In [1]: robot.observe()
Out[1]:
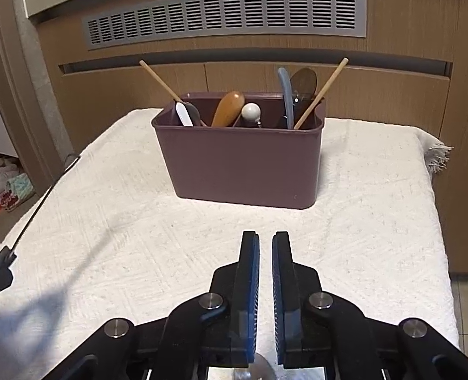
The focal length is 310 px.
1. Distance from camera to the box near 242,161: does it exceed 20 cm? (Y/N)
Y
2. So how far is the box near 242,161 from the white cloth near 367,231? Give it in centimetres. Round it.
Approximately 15 cm.
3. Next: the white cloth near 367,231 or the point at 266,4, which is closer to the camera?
Going with the white cloth near 367,231.
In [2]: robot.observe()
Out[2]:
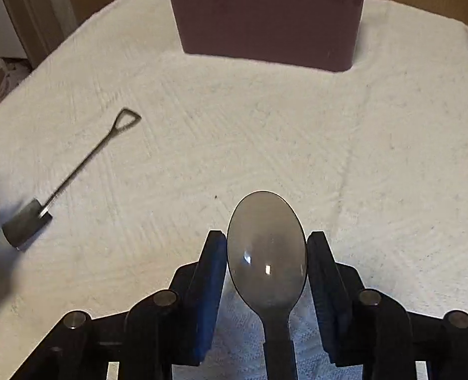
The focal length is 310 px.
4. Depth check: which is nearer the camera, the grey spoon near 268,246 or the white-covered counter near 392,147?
The nearer one is the grey spoon.
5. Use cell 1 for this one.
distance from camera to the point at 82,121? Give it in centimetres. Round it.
76 cm.
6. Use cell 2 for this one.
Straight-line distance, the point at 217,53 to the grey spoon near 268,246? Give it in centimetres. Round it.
My estimate is 24 cm.
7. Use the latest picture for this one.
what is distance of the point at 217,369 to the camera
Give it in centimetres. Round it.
It's 14 cm away.
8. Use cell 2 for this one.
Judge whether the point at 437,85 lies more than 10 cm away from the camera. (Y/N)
Y
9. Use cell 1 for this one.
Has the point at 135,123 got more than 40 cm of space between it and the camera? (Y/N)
Y
